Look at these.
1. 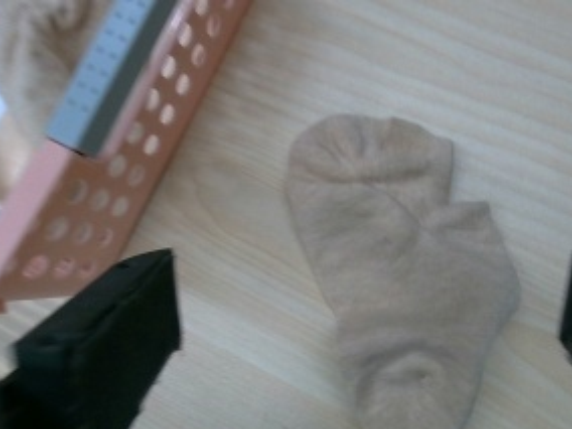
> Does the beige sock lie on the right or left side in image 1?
right
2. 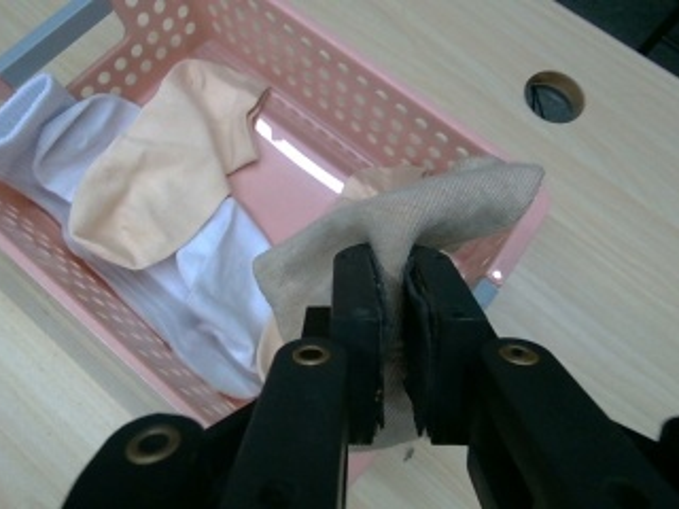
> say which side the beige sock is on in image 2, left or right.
left
